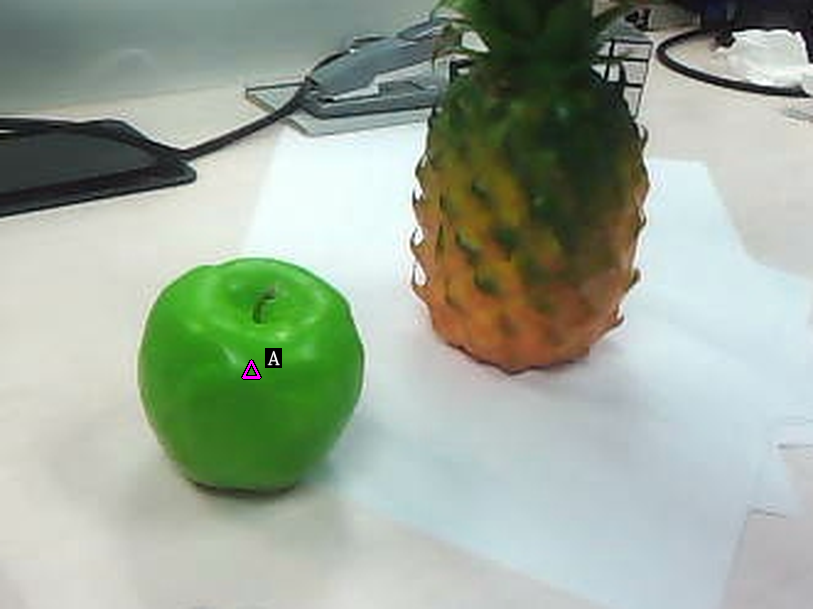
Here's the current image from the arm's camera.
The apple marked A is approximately 8 centimetres in width.
